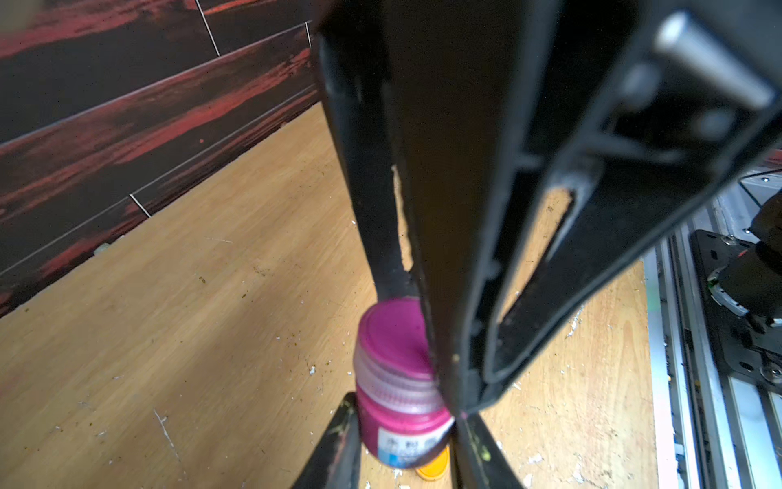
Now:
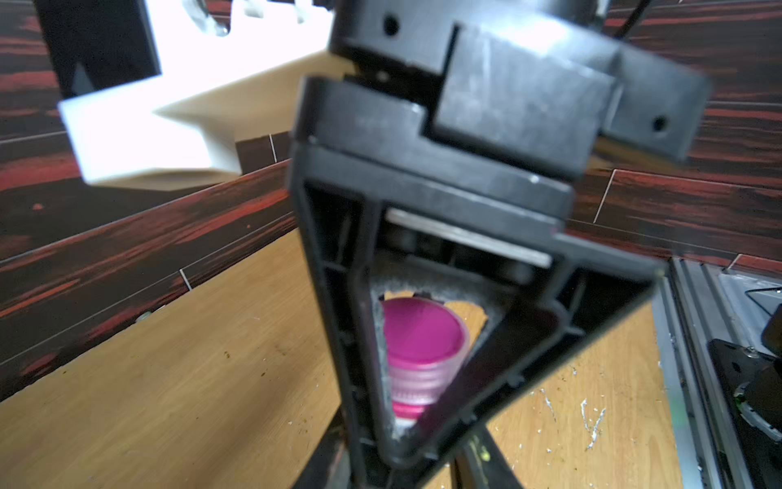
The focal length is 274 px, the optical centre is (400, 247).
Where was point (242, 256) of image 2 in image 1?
[203, 177]
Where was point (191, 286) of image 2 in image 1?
[149, 213]
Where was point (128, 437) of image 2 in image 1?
[112, 364]
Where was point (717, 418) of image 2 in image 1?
[686, 302]
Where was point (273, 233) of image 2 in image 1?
[233, 149]
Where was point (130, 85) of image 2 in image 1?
out of view
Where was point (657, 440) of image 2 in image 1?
[629, 325]
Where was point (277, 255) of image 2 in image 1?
[243, 174]
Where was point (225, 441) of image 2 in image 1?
[214, 359]
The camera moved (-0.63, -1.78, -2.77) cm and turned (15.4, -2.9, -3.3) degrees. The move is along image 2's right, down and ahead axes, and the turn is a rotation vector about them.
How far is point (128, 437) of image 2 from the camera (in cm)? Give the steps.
In image 1: (112, 364)
Lens distortion: small, but non-square pixels can throw off triangulation
Depth by eye ≈ 29.7 cm
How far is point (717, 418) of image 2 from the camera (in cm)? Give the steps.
In image 1: (686, 302)
Lens distortion: small, but non-square pixels can throw off triangulation
Depth by eye ≈ 30.5 cm
